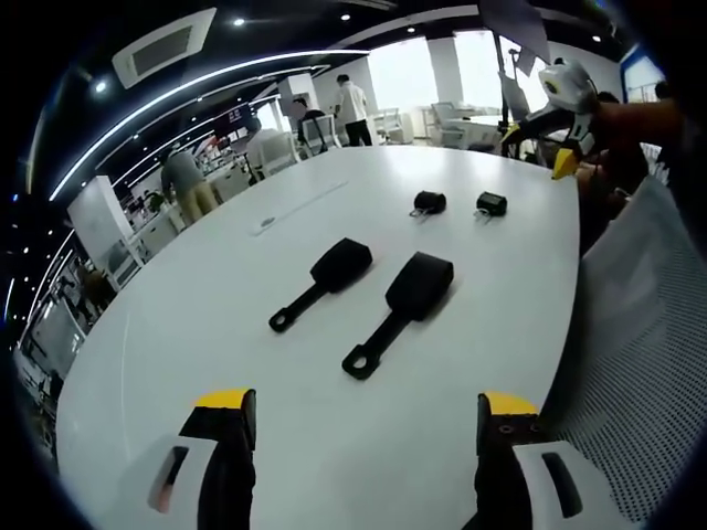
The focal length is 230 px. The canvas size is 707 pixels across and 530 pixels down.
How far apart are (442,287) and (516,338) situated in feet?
0.31

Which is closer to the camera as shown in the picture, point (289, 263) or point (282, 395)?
point (282, 395)

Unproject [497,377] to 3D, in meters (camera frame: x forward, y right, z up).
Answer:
(0.168, 0.117, -0.083)

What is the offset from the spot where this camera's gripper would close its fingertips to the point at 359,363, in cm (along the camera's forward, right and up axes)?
(9.1, -0.8, -1.7)

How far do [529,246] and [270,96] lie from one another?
17.152ft

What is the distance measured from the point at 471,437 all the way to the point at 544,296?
0.586 feet

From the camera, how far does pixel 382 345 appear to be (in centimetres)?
21.7

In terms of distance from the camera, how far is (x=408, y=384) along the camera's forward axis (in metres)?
0.18

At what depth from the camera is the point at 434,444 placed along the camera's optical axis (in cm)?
14.2

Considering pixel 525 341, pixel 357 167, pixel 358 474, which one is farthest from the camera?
pixel 357 167

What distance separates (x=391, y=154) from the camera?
743 mm

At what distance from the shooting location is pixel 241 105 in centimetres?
310.7

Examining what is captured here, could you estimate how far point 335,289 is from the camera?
0.933 ft

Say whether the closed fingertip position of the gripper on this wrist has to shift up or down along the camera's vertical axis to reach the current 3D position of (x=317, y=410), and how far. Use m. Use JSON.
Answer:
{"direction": "down", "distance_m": 0.055}

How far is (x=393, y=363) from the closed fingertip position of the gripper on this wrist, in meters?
0.09

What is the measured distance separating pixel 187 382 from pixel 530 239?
525 mm

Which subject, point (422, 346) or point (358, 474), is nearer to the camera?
point (358, 474)

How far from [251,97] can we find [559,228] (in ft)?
17.33

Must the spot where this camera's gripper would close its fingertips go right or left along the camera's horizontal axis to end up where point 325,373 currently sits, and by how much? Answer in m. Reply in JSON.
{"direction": "left", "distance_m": 0.040}

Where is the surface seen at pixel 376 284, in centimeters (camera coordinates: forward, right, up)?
(28.1, 1.5, -0.3)

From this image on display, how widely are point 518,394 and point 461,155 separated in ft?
2.38

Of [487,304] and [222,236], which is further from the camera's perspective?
[222,236]

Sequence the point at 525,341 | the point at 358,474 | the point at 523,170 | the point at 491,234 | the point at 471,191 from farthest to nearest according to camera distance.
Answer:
the point at 523,170 > the point at 471,191 > the point at 491,234 > the point at 525,341 > the point at 358,474

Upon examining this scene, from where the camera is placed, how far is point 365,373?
0.20 m

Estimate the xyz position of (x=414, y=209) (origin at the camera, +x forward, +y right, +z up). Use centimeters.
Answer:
(39.2, 9.0, 12.8)

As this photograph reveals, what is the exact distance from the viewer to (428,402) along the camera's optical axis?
170 millimetres

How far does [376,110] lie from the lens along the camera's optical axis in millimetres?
3571
